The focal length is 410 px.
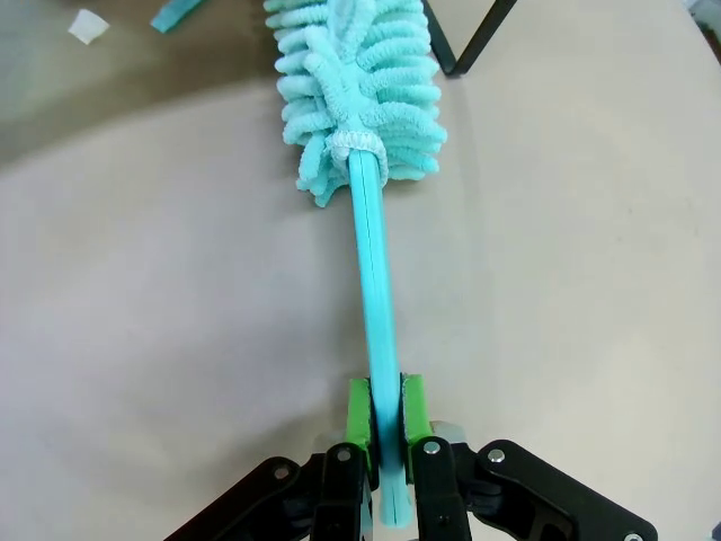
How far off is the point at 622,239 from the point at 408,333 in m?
0.158

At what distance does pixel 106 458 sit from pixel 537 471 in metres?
0.187

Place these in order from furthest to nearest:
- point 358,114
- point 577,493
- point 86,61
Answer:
point 86,61, point 358,114, point 577,493

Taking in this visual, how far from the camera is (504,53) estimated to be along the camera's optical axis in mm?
230

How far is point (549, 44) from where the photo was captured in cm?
24.1

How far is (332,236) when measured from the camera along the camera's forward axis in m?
0.193

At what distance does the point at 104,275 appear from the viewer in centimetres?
16.9

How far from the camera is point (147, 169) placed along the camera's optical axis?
0.589 feet

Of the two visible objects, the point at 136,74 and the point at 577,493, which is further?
the point at 136,74

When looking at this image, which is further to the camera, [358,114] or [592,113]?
[592,113]

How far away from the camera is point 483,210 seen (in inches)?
8.26

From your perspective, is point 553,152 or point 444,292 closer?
point 444,292

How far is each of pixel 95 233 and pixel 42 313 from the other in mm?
51

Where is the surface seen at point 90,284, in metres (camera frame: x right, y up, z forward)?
(-0.133, -0.003, 0.167)

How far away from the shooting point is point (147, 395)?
0.166 m

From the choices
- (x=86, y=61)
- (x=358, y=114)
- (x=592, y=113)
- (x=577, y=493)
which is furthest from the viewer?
(x=592, y=113)

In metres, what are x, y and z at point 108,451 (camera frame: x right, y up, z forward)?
(-0.125, -0.084, 0.158)

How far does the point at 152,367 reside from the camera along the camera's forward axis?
16.8 centimetres

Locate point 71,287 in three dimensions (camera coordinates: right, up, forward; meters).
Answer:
(-0.145, -0.005, 0.164)

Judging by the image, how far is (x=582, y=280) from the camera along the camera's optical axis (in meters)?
0.217

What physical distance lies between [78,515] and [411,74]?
257 millimetres

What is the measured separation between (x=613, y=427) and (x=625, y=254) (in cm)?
11.0

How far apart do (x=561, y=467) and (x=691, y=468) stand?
15.2 centimetres
